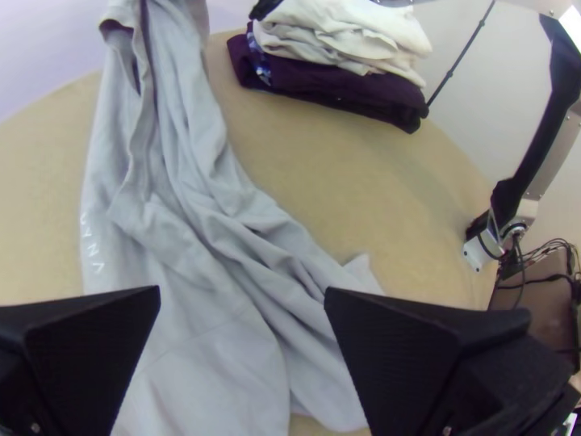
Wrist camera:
1. What's the distance from my viewpoint to the spot at pixel (x=477, y=199)? Tell me briefly.
Somewhere near 50.6 cm.
2. Tell me the distance from the viewpoint to the spot at pixel (x=136, y=238). Tell me briefly.
It's 23.2 cm away.
3. How far off is the spot at pixel (x=353, y=427) from whoever took this picture? Tell me briefly.
Roughly 21.6 cm.
4. Along the viewing direction, how far away is the spot at pixel (x=257, y=353)? Tell me briefly.
That's 23.1 cm.
5. Between the spot at pixel (x=168, y=366) and the spot at pixel (x=136, y=238), how far is it? Tell me briefly.
It's about 12.4 cm.
6. From the viewpoint of this shot, is the spot at pixel (x=168, y=366) under 10 cm away? Write 1 for yes and 0 for no.
0
